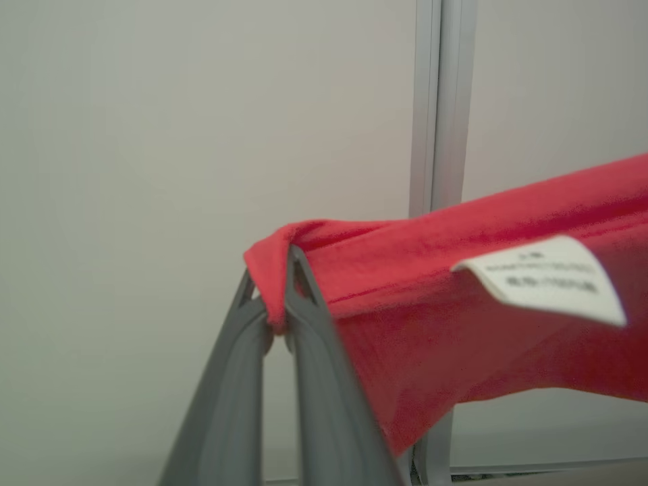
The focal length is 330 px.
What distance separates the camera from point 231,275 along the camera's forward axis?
0.457 m

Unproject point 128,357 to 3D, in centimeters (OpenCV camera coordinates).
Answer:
(-30.3, 17.9, 48.3)

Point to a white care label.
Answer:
[541, 279]

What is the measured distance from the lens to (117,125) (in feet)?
1.281

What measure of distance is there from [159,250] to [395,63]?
39.1cm

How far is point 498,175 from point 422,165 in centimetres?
10.1

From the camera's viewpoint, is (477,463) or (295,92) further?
(477,463)

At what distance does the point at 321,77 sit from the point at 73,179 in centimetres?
35.4

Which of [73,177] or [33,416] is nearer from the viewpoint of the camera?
[73,177]

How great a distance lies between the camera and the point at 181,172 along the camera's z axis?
0.415m

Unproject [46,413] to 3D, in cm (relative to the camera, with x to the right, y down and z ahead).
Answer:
(-47.4, 29.5, 50.7)

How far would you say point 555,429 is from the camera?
0.589 metres

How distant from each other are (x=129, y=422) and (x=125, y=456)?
8.1cm

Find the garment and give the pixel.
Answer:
(463, 351)

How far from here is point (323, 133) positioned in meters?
0.417

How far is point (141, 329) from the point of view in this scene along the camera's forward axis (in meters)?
0.471

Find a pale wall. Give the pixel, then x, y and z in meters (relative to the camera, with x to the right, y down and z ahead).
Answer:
[58, 202], at (-0.366, -0.055, 0.411)

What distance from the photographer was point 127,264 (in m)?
0.442

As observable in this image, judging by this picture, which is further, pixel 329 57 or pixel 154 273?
pixel 154 273

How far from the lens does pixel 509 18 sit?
0.398 metres
